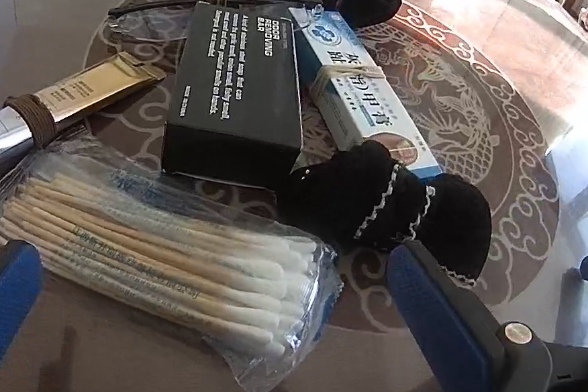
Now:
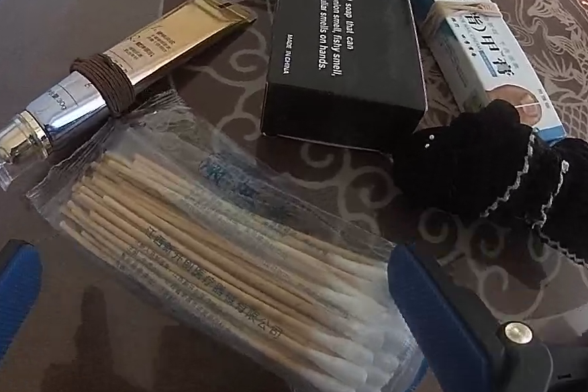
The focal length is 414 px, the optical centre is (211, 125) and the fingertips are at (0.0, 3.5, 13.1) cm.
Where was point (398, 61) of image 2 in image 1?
[280, 110]
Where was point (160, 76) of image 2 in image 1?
[79, 119]
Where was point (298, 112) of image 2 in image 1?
[192, 151]
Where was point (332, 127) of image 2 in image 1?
[222, 166]
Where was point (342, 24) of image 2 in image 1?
[234, 79]
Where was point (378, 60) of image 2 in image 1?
[263, 108]
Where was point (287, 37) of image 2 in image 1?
[186, 88]
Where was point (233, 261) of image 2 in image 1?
[149, 246]
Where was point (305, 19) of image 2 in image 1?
[203, 74]
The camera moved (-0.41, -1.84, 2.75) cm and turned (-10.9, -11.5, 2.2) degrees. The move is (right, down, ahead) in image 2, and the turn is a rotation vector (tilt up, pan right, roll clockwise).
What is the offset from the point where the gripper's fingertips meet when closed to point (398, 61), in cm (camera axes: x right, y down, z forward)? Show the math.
Match in image 1: (280, 110)
Lens distortion: too large to triangulate
Depth by eye ≈ 14.1 cm
Right of the camera ≈ 6.9 cm
Down from the camera ≈ -2.4 cm
From the fingertips = (right, down, depth) − fingertips = (6.9, -2.4, 14.1) − (0.0, 3.5, 13.1) = (6.9, -5.9, 1.0) cm
Would closing now pinch that exact spot? no
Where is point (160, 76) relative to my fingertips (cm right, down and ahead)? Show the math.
Match in image 1: (79, 119)
Lens distortion: small
Corrected for the turn = (79, 119) rotated by (10.9, 11.5, -2.2) degrees = (163, 44)
Shift in y = 44 − 76 = -32 px
Pixels from centre = 44 − 125 = -81 px
Depth = (focal length × move down − pixels from centre × move ahead) ÷ shift = (414 × (-1.84) − (-81) × 2.75) ÷ (-32) = (-761.76 − (-222.75)) ÷ (-32) = -539.01 ÷ (-32) = 16.8 cm
Right of the camera = (x − centre x) × depth ÷ focal length = (160 − 211) × 16.8 ÷ 414 = -2.1 cm
Down from the camera = (y − centre y) × depth ÷ focal length = (76 − 125) × 16.8 ÷ 414 = -2.0 cm
From the fingertips = (right, down, depth) − fingertips = (-2.1, -2.0, 16.8) − (0.0, 3.5, 13.1) = (-2.1, -5.5, 3.7) cm
Would closing now pinch that exact spot? no
